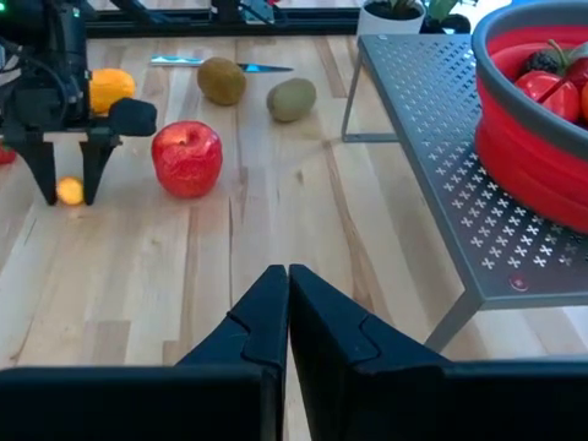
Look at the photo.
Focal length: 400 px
[request] Camera-to-pixel <266, 66> range, in cm? Tell me briefly.
[reply] 63.5 centimeters from the camera.
[request] What's the distance to pixel <179, 268> from the camera position, in cm? Tell me briefly.
[reply] Approximately 37.9 centimeters.
[request] I'd like the distance from the camera to pixel <241, 288>. Use cm. Tell me briefly.
[reply] Its depth is about 37.1 centimeters.
[request] Estimate how far pixel <241, 288> lies from pixel <266, 66> in the physical scene. Use cm. Tell me briefly.
[reply] Approximately 40.7 centimeters.
[request] Please compute the straight-line distance between pixel <494, 194> and pixel <385, 295>. Use cm. Tell me briefly.
[reply] Looks like 14.1 centimeters.
[request] Tell me the distance between the camera and pixel <59, 322>. Use cm. Tell me briefly.
[reply] 33.1 centimeters, roughly.
[request] What's the camera's distance to pixel <494, 194>, in cm? Tell me briefly.
[reply] The camera is 28.3 centimeters from pixel <494, 194>.
[request] For this image, determine the depth of pixel <393, 181>. Use cm. Tell me briefly.
[reply] About 48.2 centimeters.
